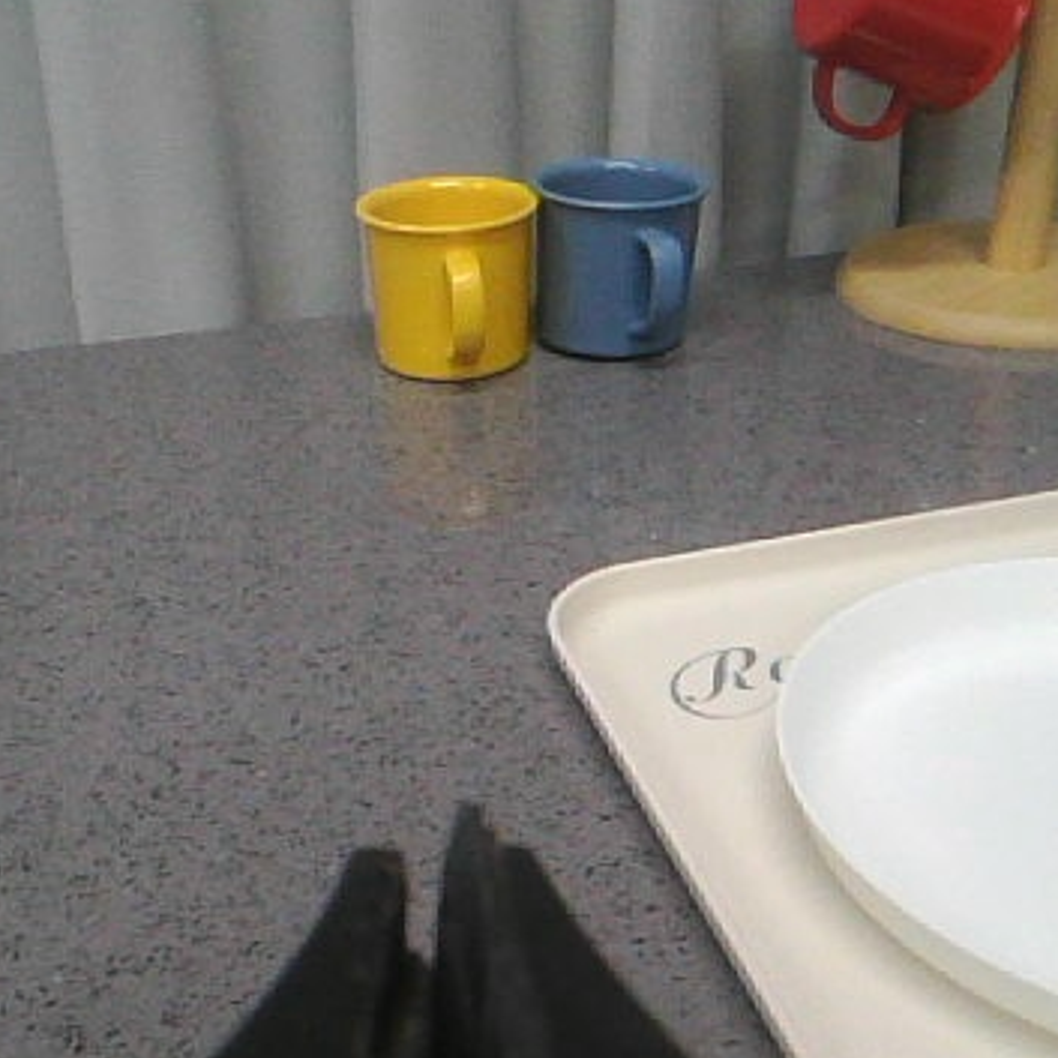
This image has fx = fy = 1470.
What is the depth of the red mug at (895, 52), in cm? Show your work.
Physical size ~ 7.7 cm
Edge pixels: (807, 52), (1011, 52)
Apparent size = 1011 - 807 = 204 px
Distance = focal length * physical size / apparent size = 1470 * 7.7 / 204 = 55.5 cm
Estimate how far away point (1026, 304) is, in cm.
63.3
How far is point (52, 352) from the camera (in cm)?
67.0
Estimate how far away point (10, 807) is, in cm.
37.8
